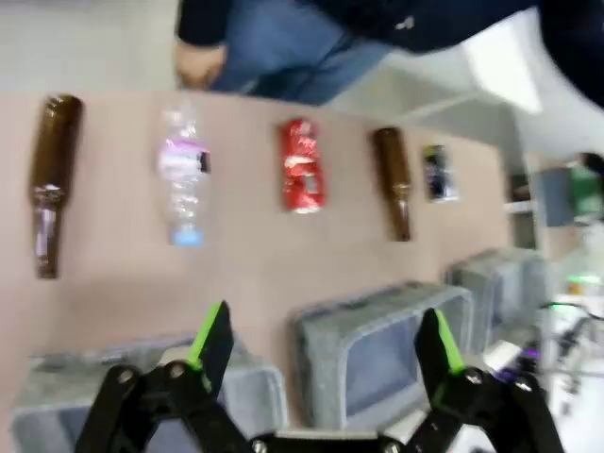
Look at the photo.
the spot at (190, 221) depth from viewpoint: 0.37 m.
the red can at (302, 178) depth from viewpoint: 0.44 m.
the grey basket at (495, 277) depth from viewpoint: 0.56 m.
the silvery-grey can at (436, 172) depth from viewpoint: 0.62 m.
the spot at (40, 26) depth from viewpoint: 0.88 m.
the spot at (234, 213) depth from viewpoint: 0.44 m.
